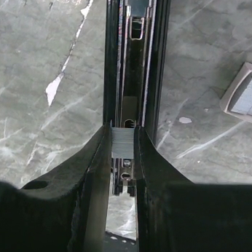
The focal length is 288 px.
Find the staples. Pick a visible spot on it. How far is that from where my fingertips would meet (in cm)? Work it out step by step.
Where the fingertips would meet: pixel (122, 131), depth ≈ 14.9 cm
Staples: pixel (121, 139), depth ≈ 15.0 cm
Forward = object depth - fingertip depth = 15.0 - 14.9 = 0.1 cm
Right of the fingertips ≈ -0.1 cm
Down from the fingertips ≈ 0.4 cm
Total distance = √(forward² + right² + down²) = √(0.1² + (-0.1)² + 0.4²) = 0.4 cm
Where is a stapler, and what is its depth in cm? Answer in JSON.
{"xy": [142, 32], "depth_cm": 13.9}
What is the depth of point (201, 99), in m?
0.180
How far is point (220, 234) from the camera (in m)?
0.030
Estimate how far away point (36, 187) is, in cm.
7.0
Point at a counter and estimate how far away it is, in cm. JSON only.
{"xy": [4, 32], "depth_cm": 16.4}
